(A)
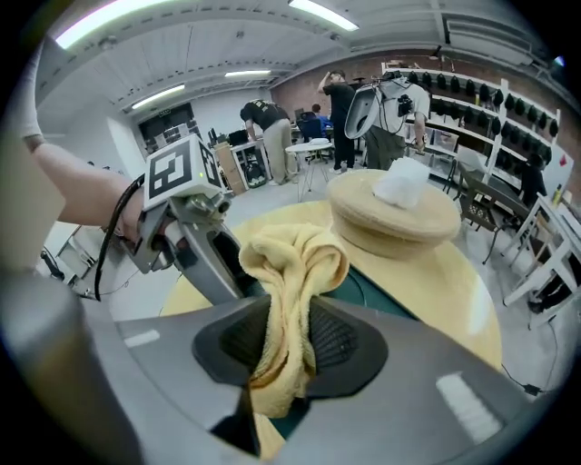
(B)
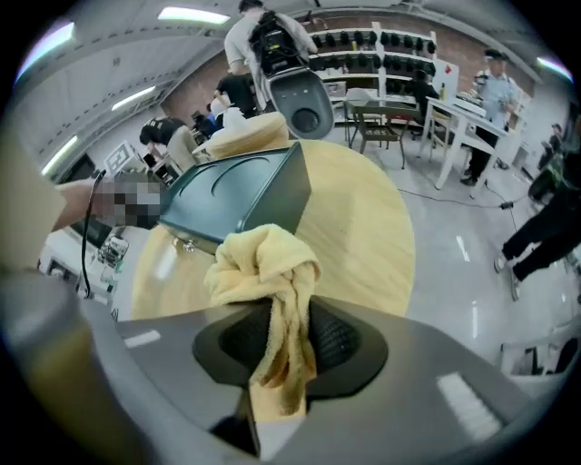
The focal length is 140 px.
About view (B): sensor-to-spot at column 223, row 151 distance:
0.27 m
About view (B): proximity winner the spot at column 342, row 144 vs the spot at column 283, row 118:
the spot at column 283, row 118
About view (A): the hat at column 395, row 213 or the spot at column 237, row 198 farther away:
the spot at column 237, row 198
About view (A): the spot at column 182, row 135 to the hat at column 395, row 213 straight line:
6.44 m
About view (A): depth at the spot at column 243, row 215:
1.82 m
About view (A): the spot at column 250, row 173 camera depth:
2.26 m
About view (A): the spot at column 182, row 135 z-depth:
3.62 m
